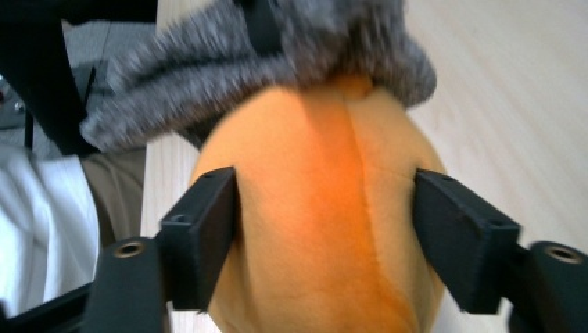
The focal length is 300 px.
Camera distance of pixel (200, 280)?
1: 1.2 in
2: 2.6 in
Answer: 2
How far away from the viewer does pixel (538, 268) sit?
1: 1.3 in
2: 2.3 in
Answer: 2
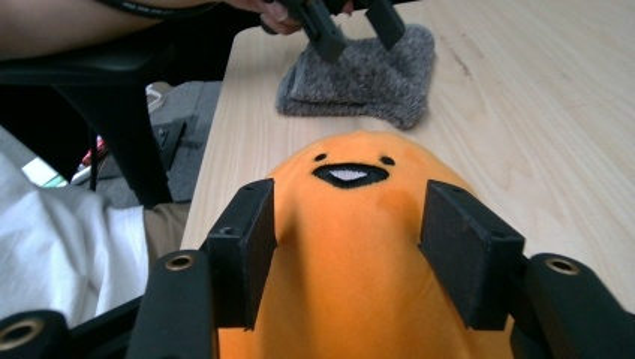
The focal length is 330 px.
Camera distance of pixel (181, 135)?
1: 55.3 in
2: 27.3 in
Answer: 1
How far away from the viewer does pixel (499, 237) sit?
1: 5.4 in
2: 2.8 in
Answer: 2
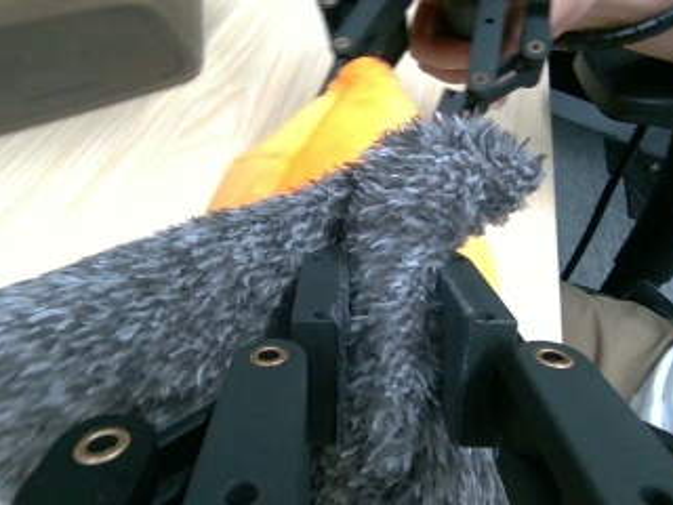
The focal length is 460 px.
Camera distance of pixel (177, 285)?
1: 2.1 in
2: 3.7 in
Answer: 2
How far away from the viewer does pixel (358, 348) sit?
1: 3.4 in
2: 7.4 in
Answer: 1
